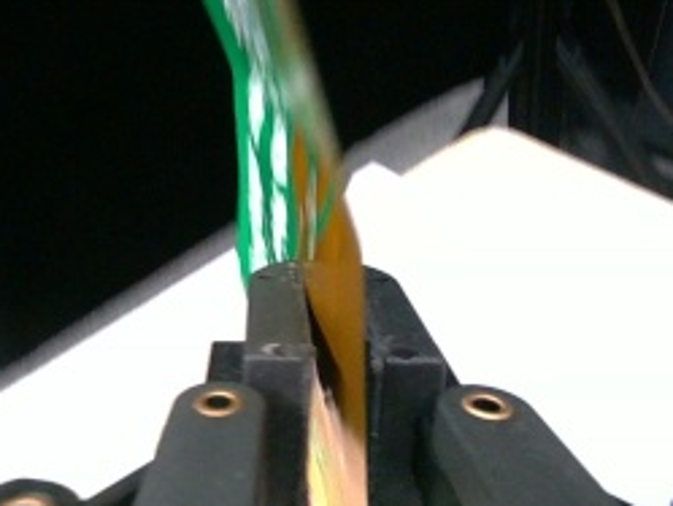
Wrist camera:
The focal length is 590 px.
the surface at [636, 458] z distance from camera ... 24.9 cm.
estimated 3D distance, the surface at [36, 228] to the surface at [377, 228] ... 73.6 cm.
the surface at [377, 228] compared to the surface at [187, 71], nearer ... The surface at [377, 228].
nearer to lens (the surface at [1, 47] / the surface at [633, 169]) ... The surface at [1, 47].
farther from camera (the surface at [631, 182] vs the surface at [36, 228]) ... The surface at [631, 182].
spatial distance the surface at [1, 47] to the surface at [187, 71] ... 28.3 cm.
